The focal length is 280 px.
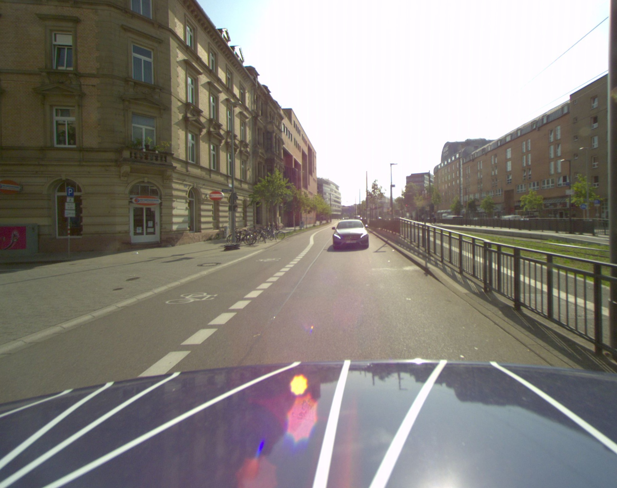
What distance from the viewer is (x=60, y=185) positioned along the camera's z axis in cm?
1636

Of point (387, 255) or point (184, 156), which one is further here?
point (184, 156)

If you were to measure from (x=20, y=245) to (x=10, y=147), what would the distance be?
4.89 meters

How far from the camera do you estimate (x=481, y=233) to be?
2286 centimetres

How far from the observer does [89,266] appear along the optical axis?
509 inches

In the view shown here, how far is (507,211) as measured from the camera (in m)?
57.4

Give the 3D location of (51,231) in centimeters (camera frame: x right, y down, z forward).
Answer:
(-1278, -74, 1649)

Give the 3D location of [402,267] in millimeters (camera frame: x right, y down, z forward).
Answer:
(3051, 737, 8828)

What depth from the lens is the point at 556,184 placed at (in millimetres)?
40825

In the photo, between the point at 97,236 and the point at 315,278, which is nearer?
the point at 315,278

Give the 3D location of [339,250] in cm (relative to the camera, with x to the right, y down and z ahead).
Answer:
(170, 31, 1430)

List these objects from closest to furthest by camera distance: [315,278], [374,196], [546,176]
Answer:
1. [315,278]
2. [374,196]
3. [546,176]

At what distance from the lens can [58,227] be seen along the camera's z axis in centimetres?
1681

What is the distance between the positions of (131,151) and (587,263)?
20.4 m

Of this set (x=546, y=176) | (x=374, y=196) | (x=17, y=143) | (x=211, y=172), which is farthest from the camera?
(x=546, y=176)

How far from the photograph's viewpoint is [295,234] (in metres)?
31.6

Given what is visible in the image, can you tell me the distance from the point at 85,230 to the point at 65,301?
15383 millimetres

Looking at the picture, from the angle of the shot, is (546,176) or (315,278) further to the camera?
(546,176)

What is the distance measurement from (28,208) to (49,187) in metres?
1.39

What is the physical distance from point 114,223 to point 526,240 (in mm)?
23330

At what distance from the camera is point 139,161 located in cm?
1599

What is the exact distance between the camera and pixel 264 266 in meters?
10.7

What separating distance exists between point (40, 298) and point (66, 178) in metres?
11.2
